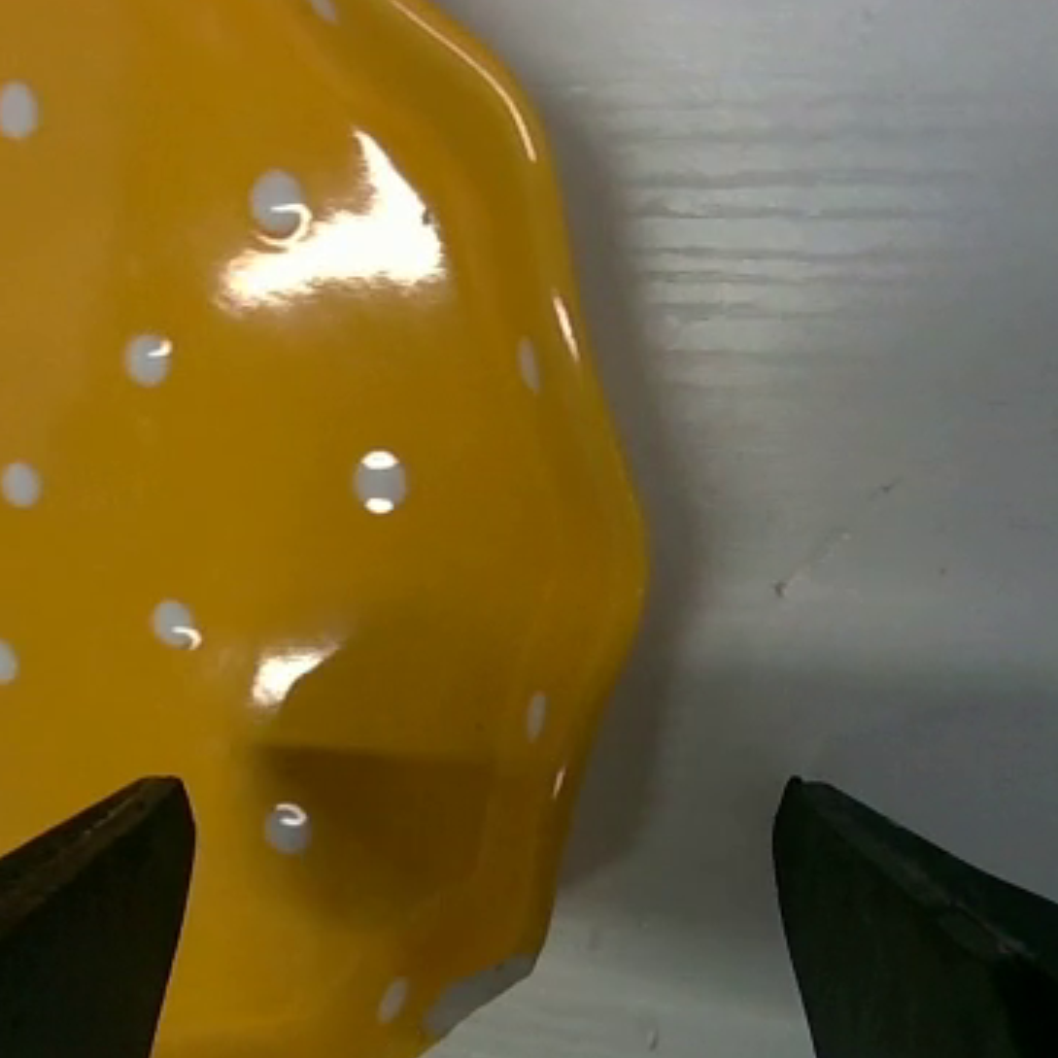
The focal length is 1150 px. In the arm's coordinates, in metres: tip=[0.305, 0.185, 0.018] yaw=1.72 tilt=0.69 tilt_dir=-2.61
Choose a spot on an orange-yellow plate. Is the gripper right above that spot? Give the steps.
Orange-yellow plate: at (74, 400)
Going straight down, the gripper lands at: (494, 786)
Offset right in the picture ≈ -0.060 m
Offset up in the picture ≈ 0.052 m
Picture right, in the arm's axes = (cos(yaw), sin(yaw)) = (cos(1.72), sin(1.72)) = (-0.149, 0.989)
Picture up, in the arm's axes = (-sin(yaw), cos(yaw)) = (-0.989, -0.149)
Move = offset right × picture right + offset up × picture up = -0.060 × (-0.149, 0.989) + 0.052 × (-0.989, -0.149) = (-0.042, -0.067) m
Target = tip + move = (0.305, 0.185) + (-0.042, -0.067) = (0.263, 0.118) m
Distance to move = √((-0.042)² + (-0.067)²) = 0.079 m
Lined up (within 0.02 m)? 0.079 ≥ 0.02, so no
